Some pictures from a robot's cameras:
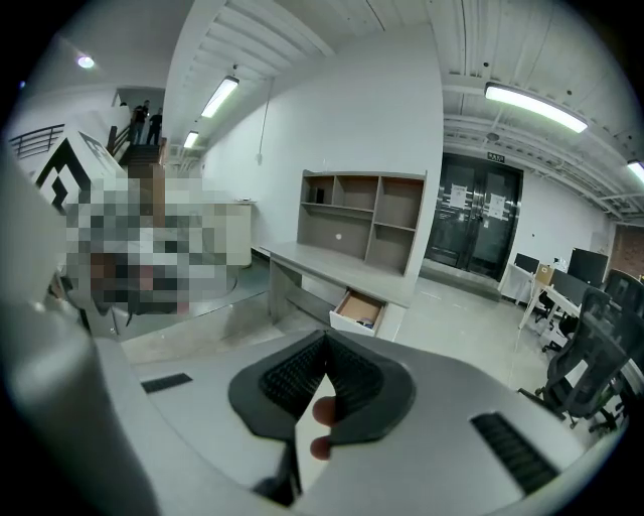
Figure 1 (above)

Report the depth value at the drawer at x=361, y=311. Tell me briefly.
Depth: 68 cm.
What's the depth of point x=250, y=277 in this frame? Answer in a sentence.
That's 144 cm.
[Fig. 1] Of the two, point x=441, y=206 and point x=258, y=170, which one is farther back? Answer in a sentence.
Point x=441, y=206 lies farther out.
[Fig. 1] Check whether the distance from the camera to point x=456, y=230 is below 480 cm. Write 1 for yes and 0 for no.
1
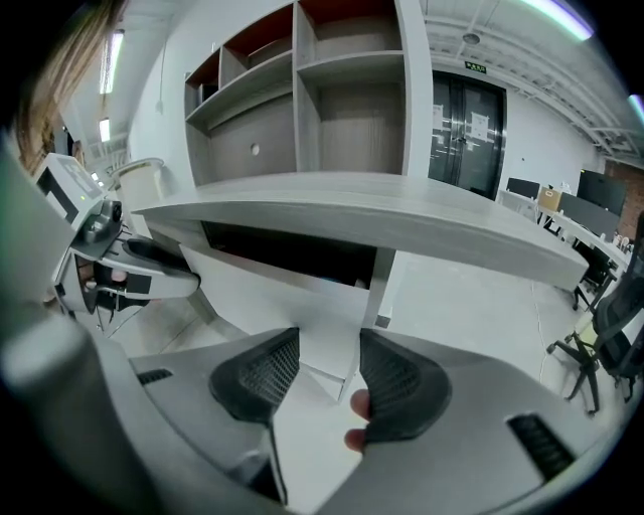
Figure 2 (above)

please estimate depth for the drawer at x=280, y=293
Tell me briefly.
Close to 10 cm.
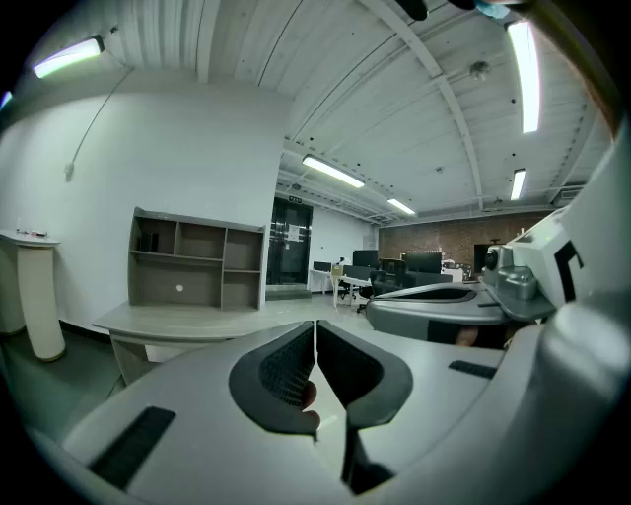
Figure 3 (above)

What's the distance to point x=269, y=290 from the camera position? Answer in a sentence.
The camera is 357 cm from point x=269, y=290.
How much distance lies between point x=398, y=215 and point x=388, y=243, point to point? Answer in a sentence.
They're about 113 cm apart.
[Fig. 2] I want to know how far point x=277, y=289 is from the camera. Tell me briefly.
10 cm, roughly.
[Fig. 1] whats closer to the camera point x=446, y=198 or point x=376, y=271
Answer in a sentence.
Point x=376, y=271 is nearer.
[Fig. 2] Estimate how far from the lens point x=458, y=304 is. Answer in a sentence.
That's 79 cm.
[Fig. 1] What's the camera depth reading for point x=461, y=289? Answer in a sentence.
It's roughly 228 cm from the lens.
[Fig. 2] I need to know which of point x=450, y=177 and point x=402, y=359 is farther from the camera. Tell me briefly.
Point x=450, y=177, by depth.
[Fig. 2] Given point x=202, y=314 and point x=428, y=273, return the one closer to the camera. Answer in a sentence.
Point x=202, y=314 sits closer.
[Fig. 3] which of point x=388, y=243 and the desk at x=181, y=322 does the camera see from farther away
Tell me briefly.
Looks like point x=388, y=243.
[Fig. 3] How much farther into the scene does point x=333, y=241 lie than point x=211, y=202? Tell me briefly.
381 cm farther.
